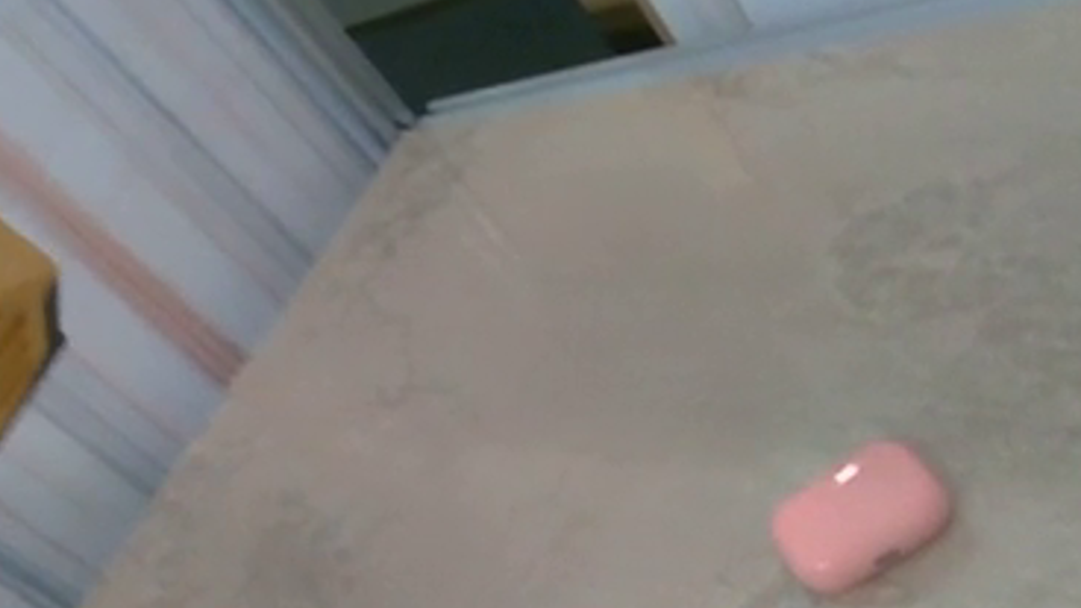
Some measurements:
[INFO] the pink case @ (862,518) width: 4.1 cm
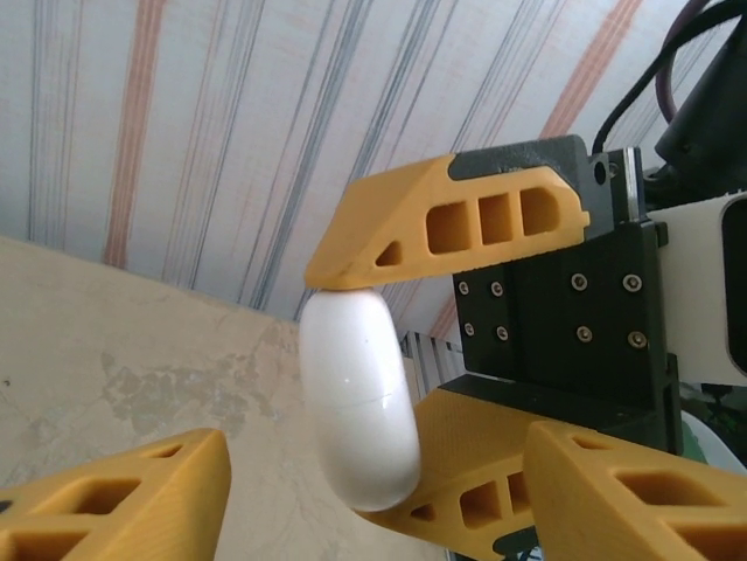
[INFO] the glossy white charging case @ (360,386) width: 1.8 cm
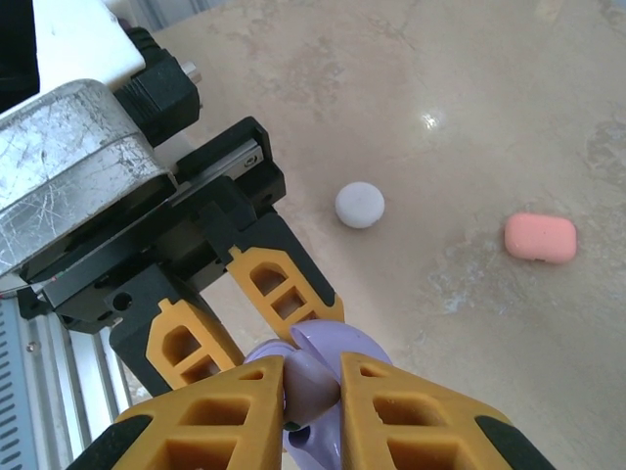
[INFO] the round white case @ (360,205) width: 5.0 cm
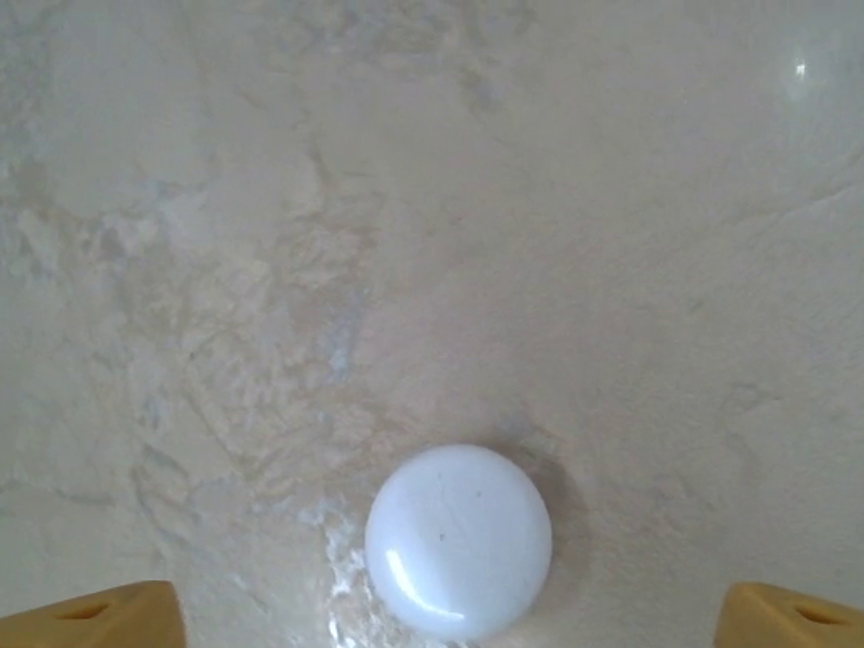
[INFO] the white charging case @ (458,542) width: 4.8 cm
